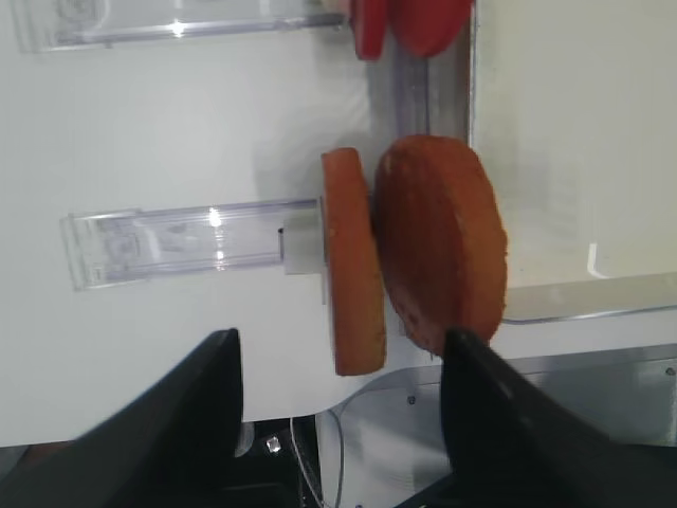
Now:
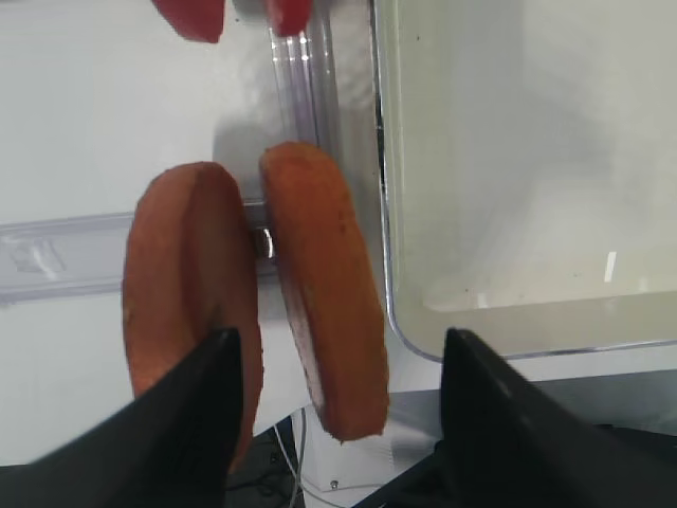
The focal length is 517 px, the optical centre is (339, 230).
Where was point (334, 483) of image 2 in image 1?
[359, 507]
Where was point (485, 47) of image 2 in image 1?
[537, 85]
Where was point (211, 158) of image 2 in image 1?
hidden
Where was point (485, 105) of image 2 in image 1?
[536, 128]
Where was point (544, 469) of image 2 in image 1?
on the gripper
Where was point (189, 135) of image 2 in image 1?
[316, 146]
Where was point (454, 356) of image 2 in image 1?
on the gripper
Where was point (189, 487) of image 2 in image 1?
on the gripper
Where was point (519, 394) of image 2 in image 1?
on the gripper
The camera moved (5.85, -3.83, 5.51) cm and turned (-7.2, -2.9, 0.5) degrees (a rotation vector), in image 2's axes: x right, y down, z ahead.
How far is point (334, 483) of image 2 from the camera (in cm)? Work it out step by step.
Same point in image 1: (359, 507)
Lens distortion: small
With the camera's turn undone = (359, 507) rotated by (7.2, 2.9, -0.5) degrees = (385, 429)
Disparity in y = 429 − 483 = -54 px
Pixels from centre = 429 − 230 = 199 px
Depth = (focal length × move down − pixels from centre × move ahead) ÷ disparity = (517 × (-3.83) − 199 × 5.51) ÷ (-54) = (-1980.11 − 1096.49) ÷ (-54) = -3076.6 ÷ (-54) = 57.0 cm
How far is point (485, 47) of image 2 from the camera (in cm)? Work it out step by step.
Same point in image 1: (537, 85)
Lens distortion: small
With the camera's turn undone = (537, 85) rotated by (7.2, 2.9, -0.5) degrees = (576, 6)
Disparity in x = 576 − 485 = 91 px
Pixels from centre = 576 − 339 = 237 px
Depth = (focal length × move right − pixels from centre × move ahead) ÷ disparity = (517 × 5.85 − 237 × 5.51) ÷ 91 = (3024.45 − 1305.87) ÷ 91 = 1718.58 ÷ 91 = 18.9 cm
